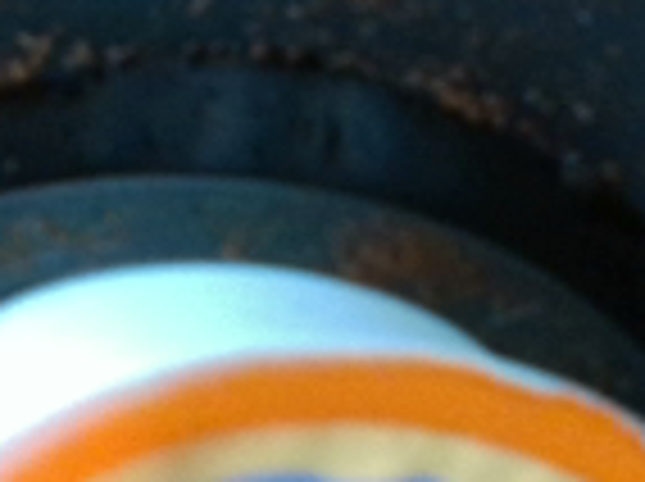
Q: Depth estimate for the point at <506, 279>, please. Give it in inches. Round it.
A: Close to 3 inches.
Q: Can you tell how far the point at <6, 97> is from the camera, in inches? Round it.
A: Close to 3 inches.
Q: Depth estimate for the point at <215, 297>, please. Give it in inches. Round it.
A: The camera is 3 inches from the point at <215, 297>.
Q: How far is the point at <202, 229> from where the picture was taken, in inches? Round it.
A: 3 inches or so.
